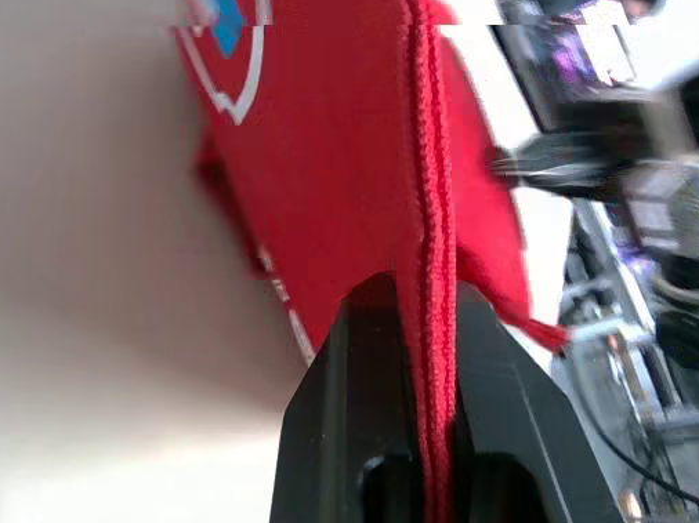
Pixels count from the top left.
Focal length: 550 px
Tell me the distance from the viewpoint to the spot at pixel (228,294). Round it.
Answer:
roughly 18 centimetres
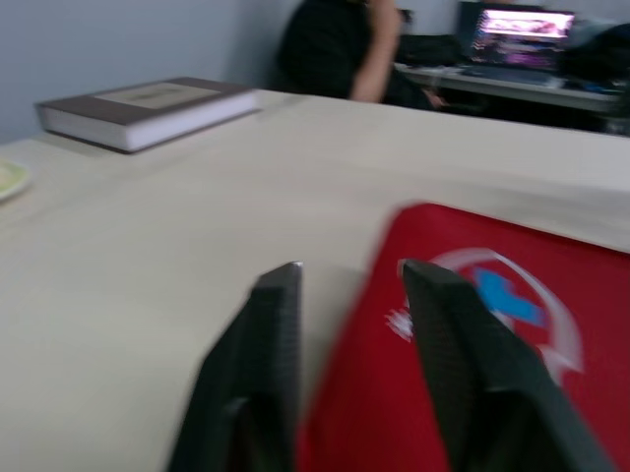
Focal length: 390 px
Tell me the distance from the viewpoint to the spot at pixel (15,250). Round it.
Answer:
roughly 28 centimetres
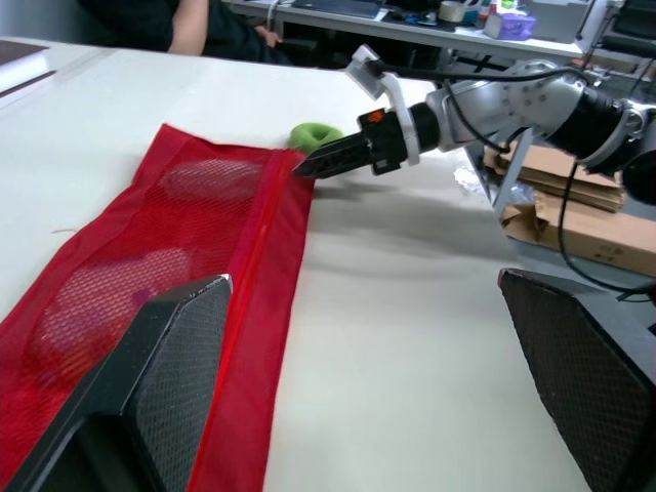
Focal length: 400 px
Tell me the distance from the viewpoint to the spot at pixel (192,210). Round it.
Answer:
roughly 34 centimetres
